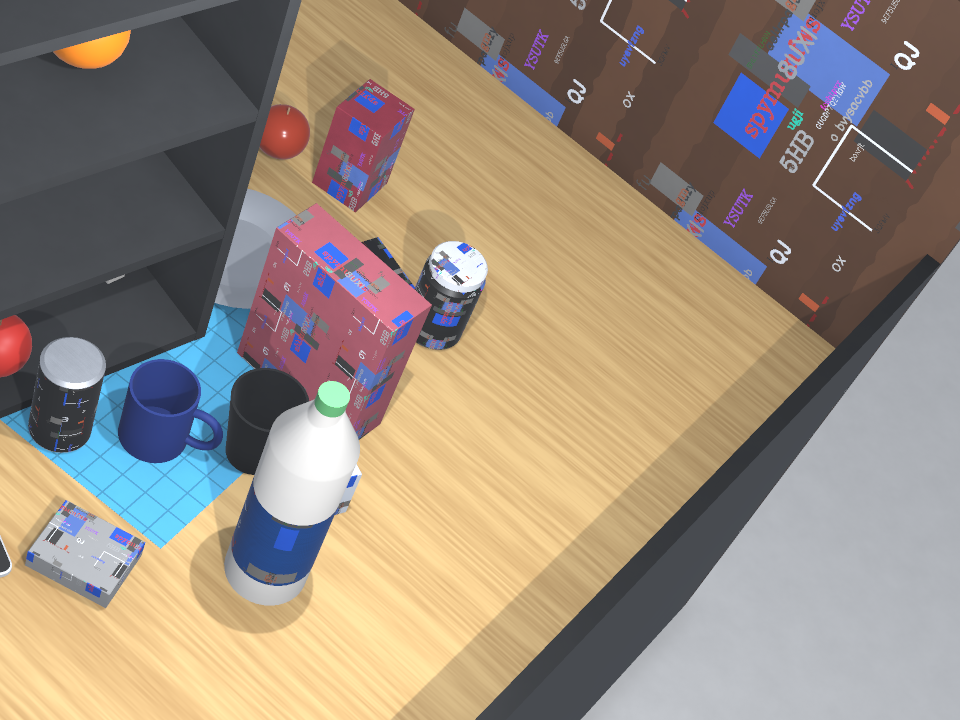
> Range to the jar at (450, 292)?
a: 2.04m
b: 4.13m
a
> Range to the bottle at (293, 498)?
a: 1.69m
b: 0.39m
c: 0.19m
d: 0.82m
a
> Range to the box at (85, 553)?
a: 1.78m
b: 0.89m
a
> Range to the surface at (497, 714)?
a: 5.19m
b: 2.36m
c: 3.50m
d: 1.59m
d
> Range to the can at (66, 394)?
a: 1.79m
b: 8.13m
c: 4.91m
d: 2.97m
a
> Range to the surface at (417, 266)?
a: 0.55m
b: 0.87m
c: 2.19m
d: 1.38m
c
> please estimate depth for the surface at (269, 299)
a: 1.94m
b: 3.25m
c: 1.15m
a
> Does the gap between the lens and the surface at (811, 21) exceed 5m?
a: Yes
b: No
b
